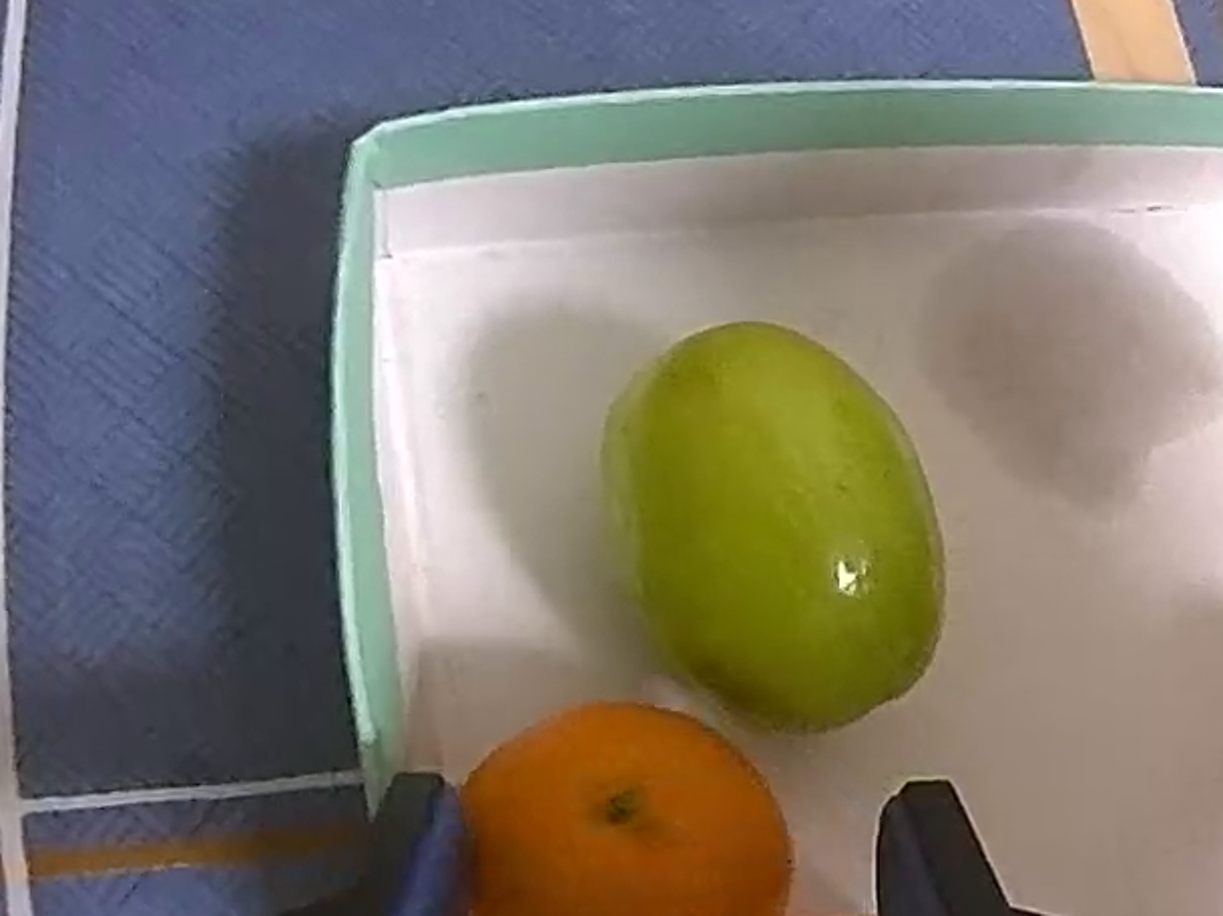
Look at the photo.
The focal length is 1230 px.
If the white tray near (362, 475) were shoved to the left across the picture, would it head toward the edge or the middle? the edge
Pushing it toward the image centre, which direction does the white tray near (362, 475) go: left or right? right
